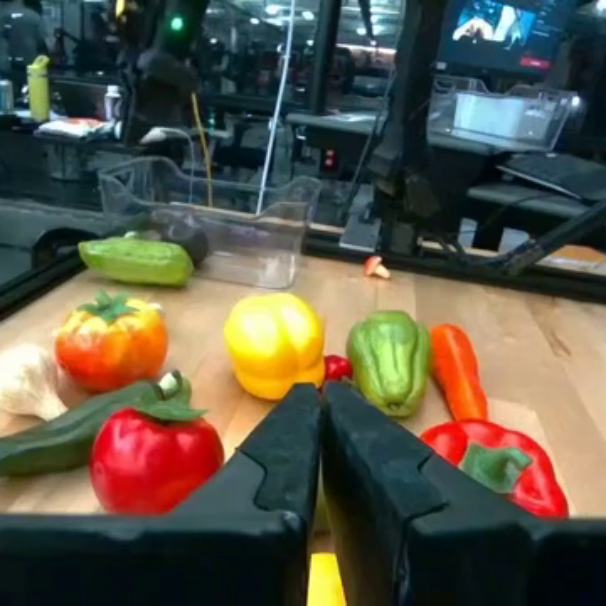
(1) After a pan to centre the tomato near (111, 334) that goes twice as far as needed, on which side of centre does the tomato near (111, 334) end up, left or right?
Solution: right
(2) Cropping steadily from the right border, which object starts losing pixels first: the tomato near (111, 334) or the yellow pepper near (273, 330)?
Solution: the yellow pepper
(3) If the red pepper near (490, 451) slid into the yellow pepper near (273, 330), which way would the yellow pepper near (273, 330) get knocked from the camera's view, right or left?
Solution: left
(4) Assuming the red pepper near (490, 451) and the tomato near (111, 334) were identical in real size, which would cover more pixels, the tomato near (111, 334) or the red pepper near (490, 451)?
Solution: the red pepper
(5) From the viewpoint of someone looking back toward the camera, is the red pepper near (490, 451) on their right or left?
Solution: left
